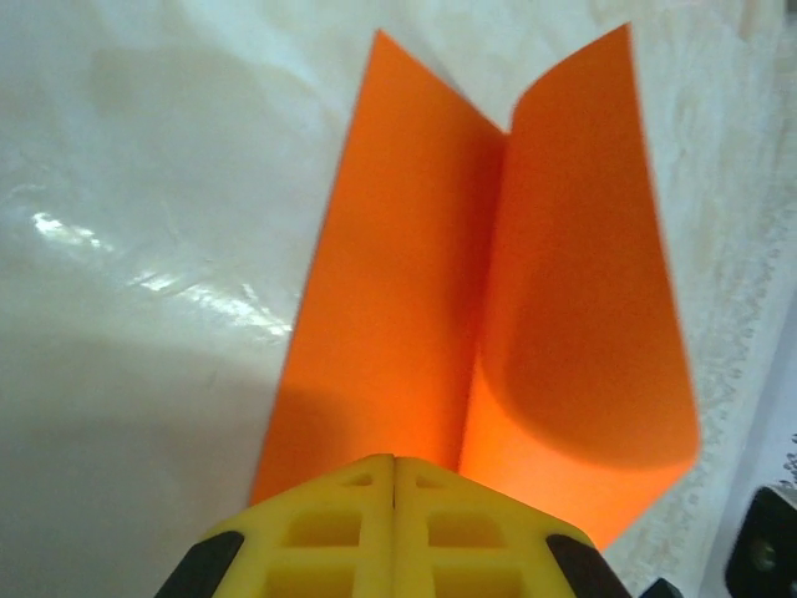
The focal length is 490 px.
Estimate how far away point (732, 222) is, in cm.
30.4
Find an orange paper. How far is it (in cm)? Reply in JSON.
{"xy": [477, 298], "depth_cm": 12.4}
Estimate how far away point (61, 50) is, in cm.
5.8
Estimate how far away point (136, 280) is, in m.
0.069
